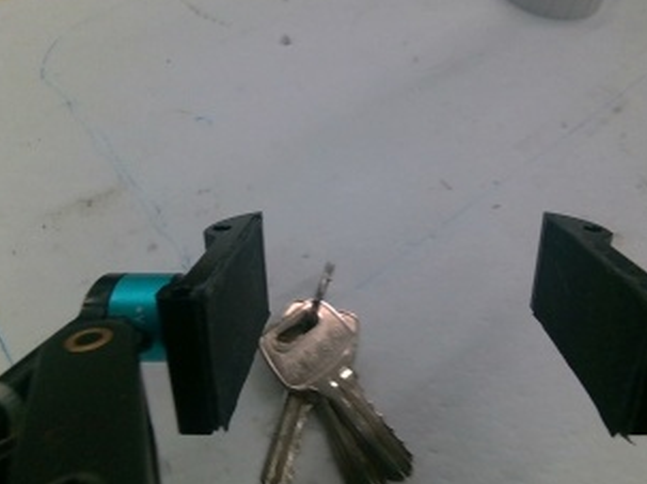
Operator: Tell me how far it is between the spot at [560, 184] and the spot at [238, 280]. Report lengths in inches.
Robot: approx 5.4 inches
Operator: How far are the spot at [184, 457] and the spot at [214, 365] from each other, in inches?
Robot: 2.4 inches
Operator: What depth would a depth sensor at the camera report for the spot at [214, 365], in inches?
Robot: 3.0 inches, roughly.
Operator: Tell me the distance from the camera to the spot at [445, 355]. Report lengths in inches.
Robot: 5.3 inches, roughly.
